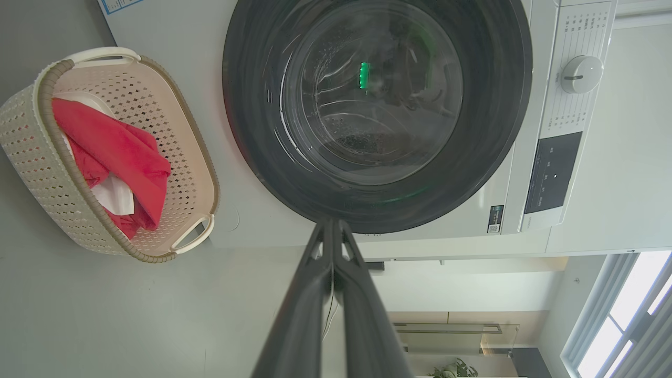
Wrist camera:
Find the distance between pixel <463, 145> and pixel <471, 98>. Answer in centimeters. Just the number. 7.2
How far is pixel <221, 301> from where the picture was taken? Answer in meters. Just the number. 0.669
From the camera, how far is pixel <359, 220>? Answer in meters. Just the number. 0.485
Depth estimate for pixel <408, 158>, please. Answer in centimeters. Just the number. 45.3
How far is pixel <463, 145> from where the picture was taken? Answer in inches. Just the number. 16.2
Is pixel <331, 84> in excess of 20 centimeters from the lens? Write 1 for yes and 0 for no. 1
